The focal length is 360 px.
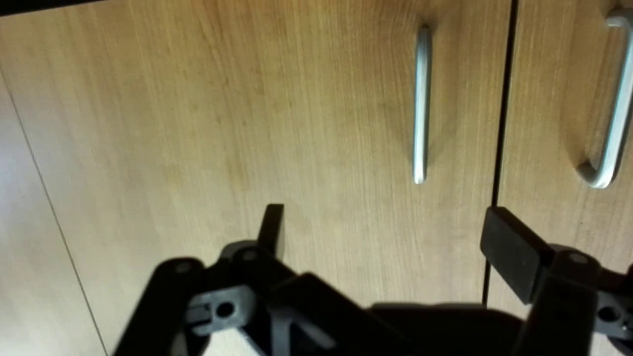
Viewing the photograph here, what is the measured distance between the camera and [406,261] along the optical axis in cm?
30.6

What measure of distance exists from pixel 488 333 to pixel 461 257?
22.0 centimetres

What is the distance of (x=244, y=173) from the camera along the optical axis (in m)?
0.32

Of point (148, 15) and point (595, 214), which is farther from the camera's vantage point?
point (148, 15)

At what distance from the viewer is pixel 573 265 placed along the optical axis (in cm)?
11.1

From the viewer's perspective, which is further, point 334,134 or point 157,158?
point 157,158

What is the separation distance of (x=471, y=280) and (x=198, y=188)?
0.25 metres

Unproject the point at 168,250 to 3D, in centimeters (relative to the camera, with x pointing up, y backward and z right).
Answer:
(-7.6, -38.3, -15.7)

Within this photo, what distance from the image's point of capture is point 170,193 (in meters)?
0.35

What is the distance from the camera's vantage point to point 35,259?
45.4 centimetres

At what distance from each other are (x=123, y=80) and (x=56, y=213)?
198 mm

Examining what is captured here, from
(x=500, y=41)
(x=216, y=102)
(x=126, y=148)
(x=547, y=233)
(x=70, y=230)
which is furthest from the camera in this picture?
(x=70, y=230)

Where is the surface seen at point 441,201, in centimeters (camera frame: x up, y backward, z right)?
(-1.8, -27.9, 9.5)

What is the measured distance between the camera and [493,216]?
150 millimetres

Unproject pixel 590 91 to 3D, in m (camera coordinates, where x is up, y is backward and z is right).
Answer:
(0.054, -0.227, 0.170)

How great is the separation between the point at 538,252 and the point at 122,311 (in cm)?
46.8

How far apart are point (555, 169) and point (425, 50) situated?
0.12 metres

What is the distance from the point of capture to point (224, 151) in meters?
0.32

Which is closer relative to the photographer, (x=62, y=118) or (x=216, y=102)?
(x=216, y=102)

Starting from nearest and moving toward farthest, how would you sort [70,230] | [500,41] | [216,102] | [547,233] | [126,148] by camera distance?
[500,41], [547,233], [216,102], [126,148], [70,230]

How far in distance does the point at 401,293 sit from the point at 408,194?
96 mm

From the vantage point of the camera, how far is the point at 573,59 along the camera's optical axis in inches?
8.78

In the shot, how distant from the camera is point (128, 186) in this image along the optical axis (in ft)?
1.20
